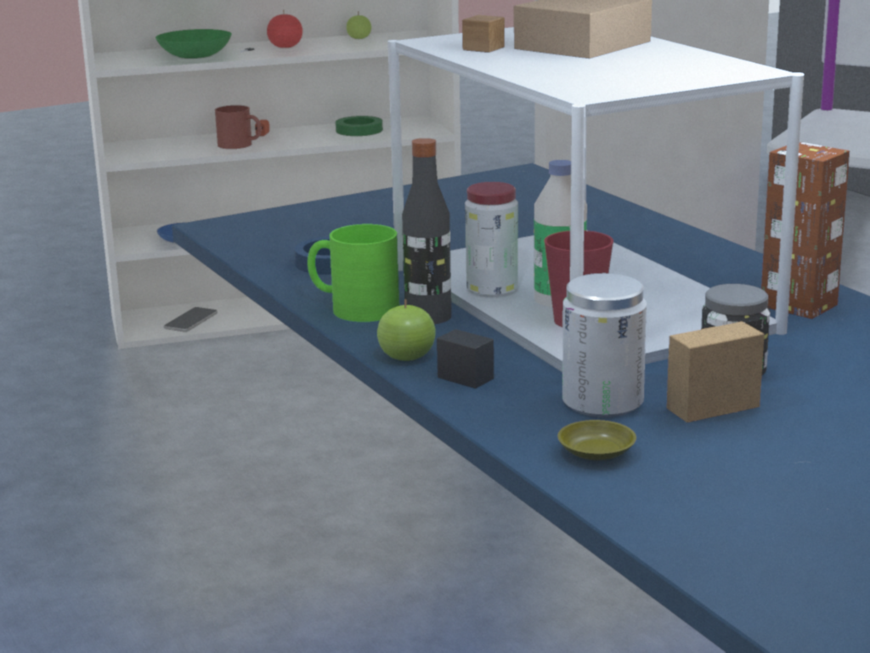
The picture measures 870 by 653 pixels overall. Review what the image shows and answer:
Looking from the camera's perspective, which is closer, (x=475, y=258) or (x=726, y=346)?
(x=726, y=346)

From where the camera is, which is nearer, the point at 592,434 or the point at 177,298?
the point at 592,434

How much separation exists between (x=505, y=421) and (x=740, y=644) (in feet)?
1.502

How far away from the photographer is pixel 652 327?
182.9cm

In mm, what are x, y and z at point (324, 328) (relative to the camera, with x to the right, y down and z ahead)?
(-140, 3, 1890)

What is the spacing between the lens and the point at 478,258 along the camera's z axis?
6.313 feet

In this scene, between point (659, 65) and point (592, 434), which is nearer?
point (592, 434)

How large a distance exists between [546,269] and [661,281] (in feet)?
0.616

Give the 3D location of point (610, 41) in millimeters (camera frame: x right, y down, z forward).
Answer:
(219, -356, 1865)

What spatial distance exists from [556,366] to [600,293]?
18.9cm

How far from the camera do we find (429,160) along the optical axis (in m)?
1.835

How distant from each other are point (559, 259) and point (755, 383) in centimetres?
29.9

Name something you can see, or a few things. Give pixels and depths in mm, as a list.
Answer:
- jar (604,344): 1584 mm
- bowl (596,439): 1560 mm

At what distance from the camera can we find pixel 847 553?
1.336m

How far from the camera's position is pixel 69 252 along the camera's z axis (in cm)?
423.4

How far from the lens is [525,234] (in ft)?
7.347

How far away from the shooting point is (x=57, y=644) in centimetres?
235.5

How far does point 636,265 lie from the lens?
2049mm
